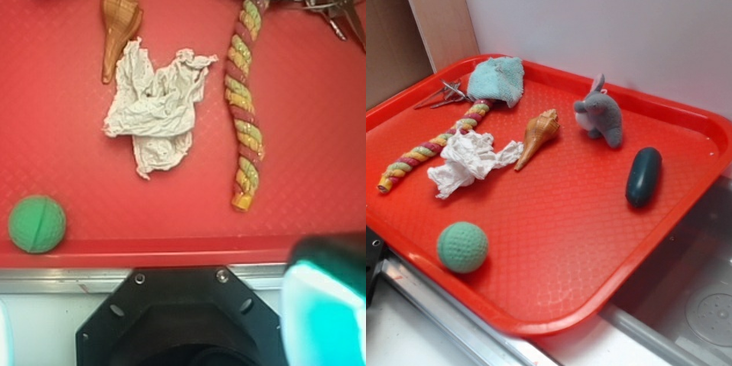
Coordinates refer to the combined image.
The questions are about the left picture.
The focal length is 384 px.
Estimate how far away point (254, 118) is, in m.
0.31
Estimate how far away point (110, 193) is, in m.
0.31
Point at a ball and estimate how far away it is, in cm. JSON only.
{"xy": [37, 224], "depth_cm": 27.7}
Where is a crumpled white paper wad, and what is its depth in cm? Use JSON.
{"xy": [158, 104], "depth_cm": 29.6}
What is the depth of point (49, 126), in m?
0.32
